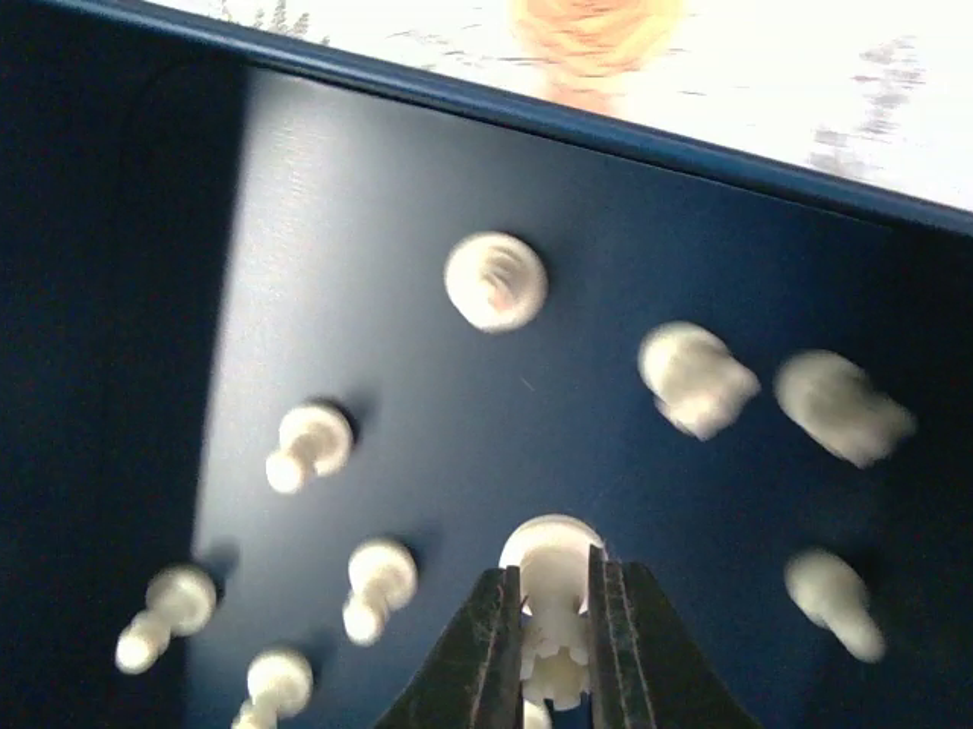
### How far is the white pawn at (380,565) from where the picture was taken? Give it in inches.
I'd estimate 6.1 inches.

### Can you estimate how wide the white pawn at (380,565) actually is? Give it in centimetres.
1.5 centimetres wide.

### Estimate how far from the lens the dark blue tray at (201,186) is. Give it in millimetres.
Approximately 138 millimetres.

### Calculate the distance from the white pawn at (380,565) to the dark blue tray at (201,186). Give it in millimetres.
It comes to 94 millimetres.

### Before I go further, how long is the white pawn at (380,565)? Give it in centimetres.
Best guess, 2.4 centimetres.

